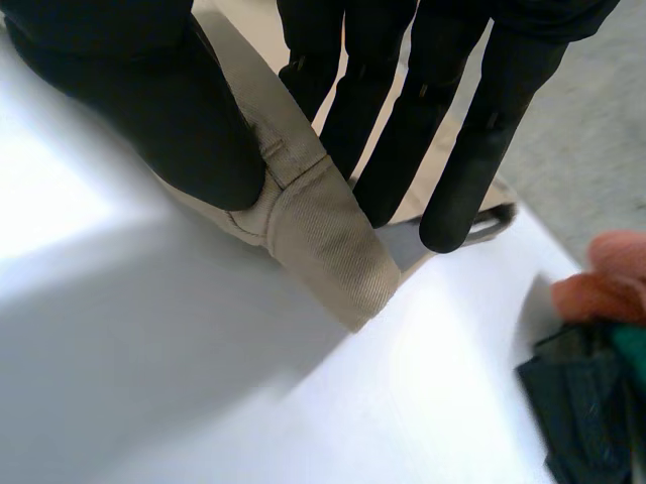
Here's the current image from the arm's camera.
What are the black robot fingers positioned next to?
The black fingers are right up against the tan fabric, above the white surface.

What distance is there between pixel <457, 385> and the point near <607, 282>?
148mm

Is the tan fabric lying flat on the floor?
No, it isn't.

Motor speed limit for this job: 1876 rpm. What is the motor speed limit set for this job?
1876 rpm

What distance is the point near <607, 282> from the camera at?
281mm

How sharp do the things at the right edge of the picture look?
They look blurry and out of focus.

